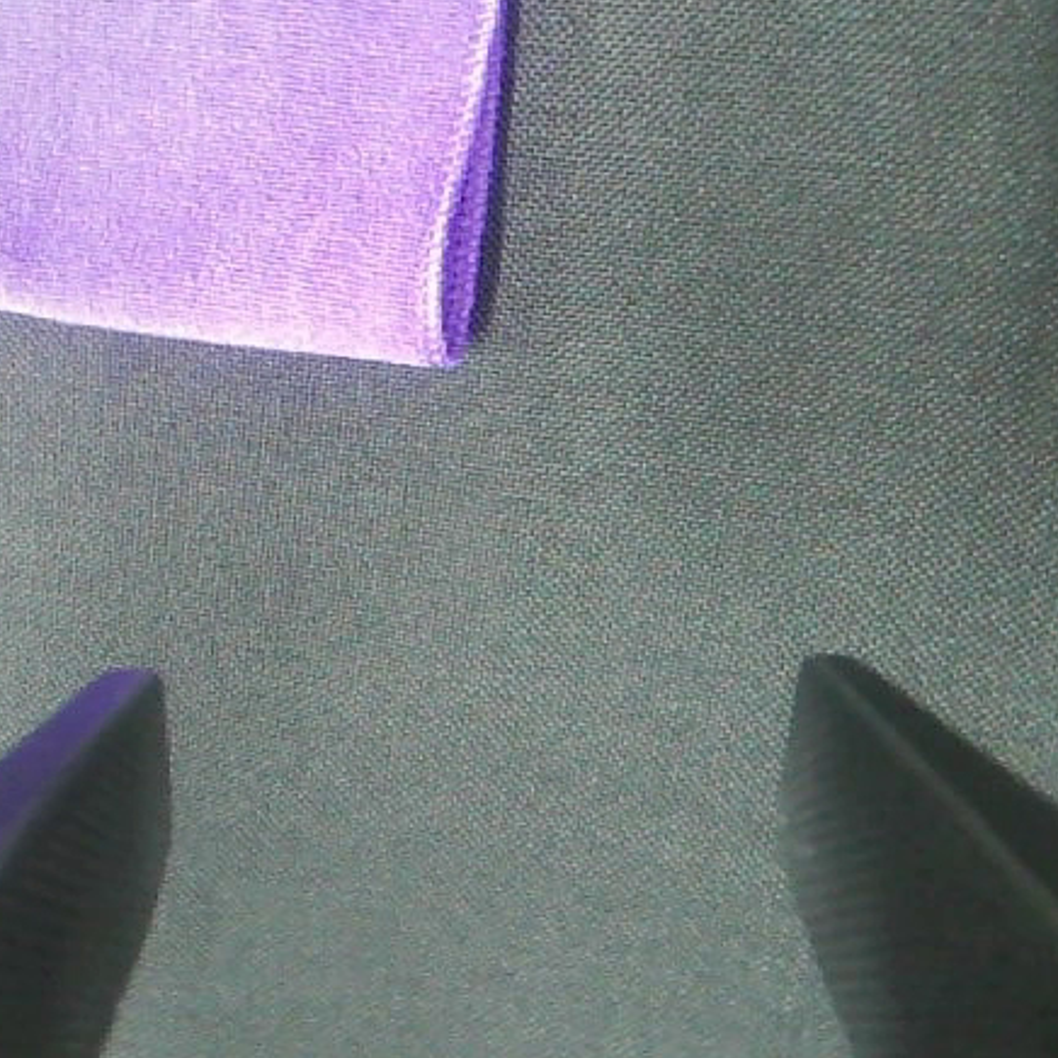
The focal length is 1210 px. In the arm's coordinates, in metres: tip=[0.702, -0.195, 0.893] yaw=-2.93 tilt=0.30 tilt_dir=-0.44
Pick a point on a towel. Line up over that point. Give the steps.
Towel: pixel (190, 117)
Where the gripper would land: (611, 471)
Offset right in the image ≈ -0.089 m
Offset up in the image ≈ 0.071 m
Image right, in the arm's axes = (cos(yaw), sin(yaw)) = (cos(-2.93), sin(-2.93)) = (-0.978, -0.210)
Image up, in the arm's axes = (-sin(yaw), cos(yaw)) = (0.210, -0.978)
Move = offset right × image right + offset up × image up = -0.089 × (-0.978, -0.210) + 0.071 × (0.210, -0.978) = (0.102, -0.051) m
Goal = tip + move = (0.702, -0.195) + (0.102, -0.051) = (0.804, -0.246) m
Length of the move = √(0.102² + (-0.051)²) = 0.114 m
Already lined up (within 0.02 m)? 0.114 ≥ 0.02, so no
